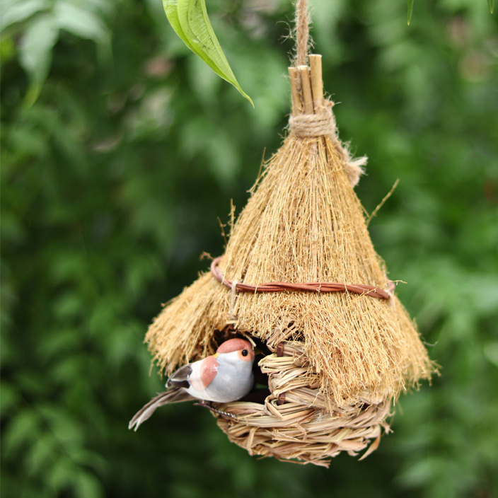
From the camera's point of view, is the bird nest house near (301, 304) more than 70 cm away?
no

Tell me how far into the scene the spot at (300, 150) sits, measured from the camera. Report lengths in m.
0.555 m

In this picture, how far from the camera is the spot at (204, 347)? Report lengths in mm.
574 mm

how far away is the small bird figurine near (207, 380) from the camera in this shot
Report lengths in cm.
51.8 cm

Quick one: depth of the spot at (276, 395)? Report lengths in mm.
517 mm

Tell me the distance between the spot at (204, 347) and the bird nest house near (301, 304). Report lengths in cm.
9.3 cm

